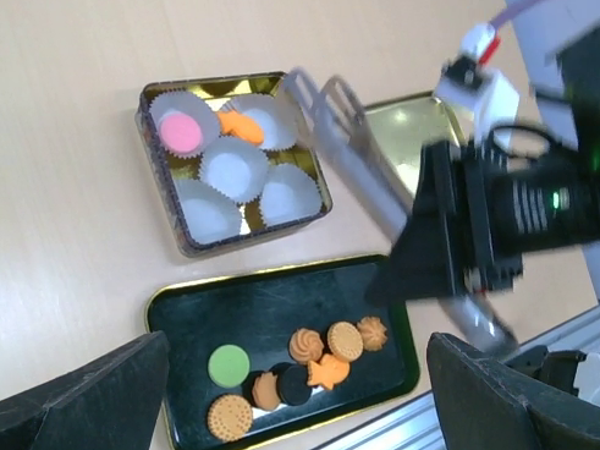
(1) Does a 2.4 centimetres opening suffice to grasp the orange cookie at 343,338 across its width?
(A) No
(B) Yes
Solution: (A)
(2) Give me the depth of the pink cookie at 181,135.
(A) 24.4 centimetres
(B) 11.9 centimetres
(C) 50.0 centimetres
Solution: (C)
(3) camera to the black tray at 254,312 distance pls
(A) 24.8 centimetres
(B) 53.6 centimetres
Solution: (B)
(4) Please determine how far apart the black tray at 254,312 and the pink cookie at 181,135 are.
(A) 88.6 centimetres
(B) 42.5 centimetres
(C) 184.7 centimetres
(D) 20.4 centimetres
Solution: (D)
